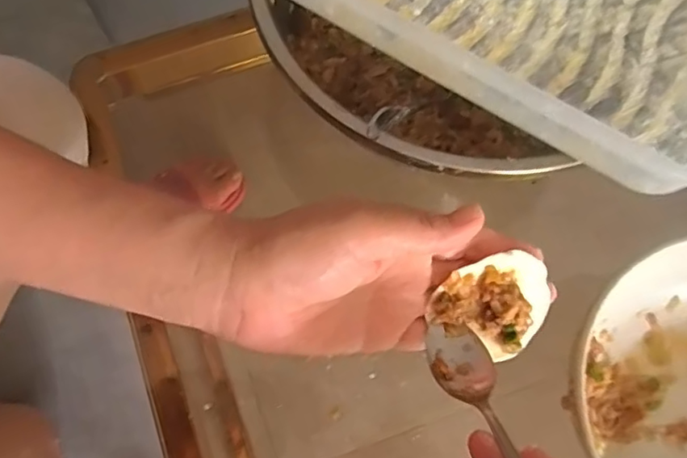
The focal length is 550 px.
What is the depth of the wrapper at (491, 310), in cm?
27.9
